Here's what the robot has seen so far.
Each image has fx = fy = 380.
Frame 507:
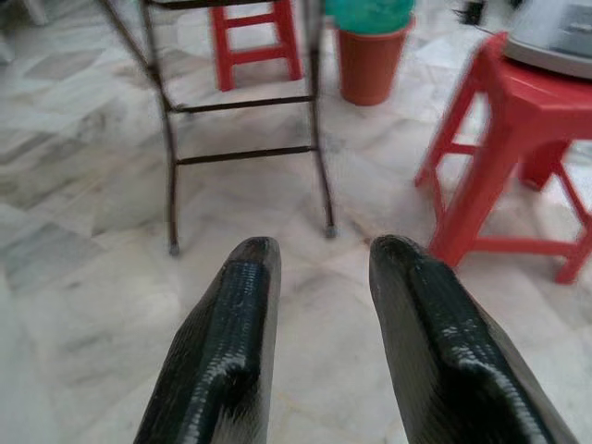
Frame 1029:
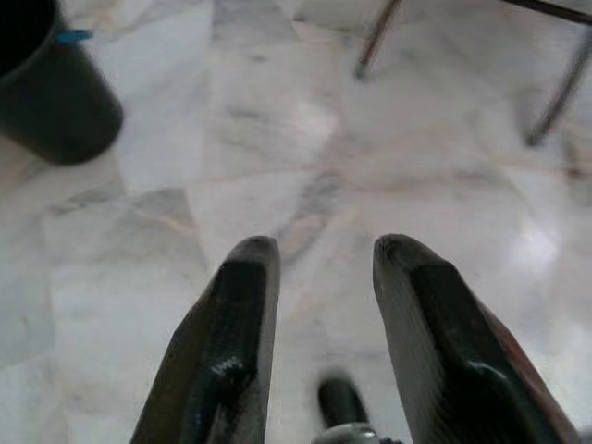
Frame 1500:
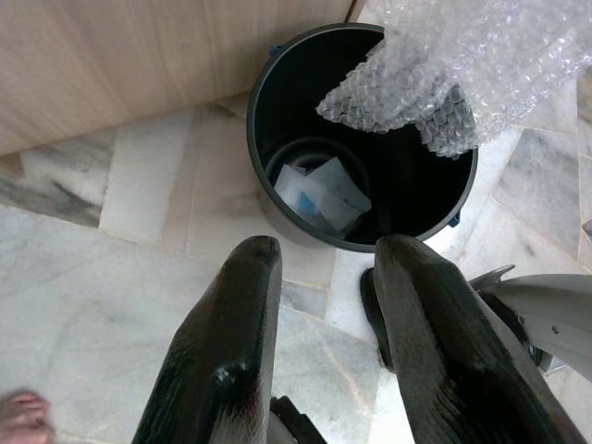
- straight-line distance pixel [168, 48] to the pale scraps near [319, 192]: 36 centimetres
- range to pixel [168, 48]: 45 centimetres
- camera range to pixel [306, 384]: 66 centimetres
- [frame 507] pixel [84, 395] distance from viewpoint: 80 centimetres
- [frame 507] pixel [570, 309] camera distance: 83 centimetres
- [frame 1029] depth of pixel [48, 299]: 79 centimetres
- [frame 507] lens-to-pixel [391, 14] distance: 111 centimetres
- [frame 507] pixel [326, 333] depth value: 83 centimetres
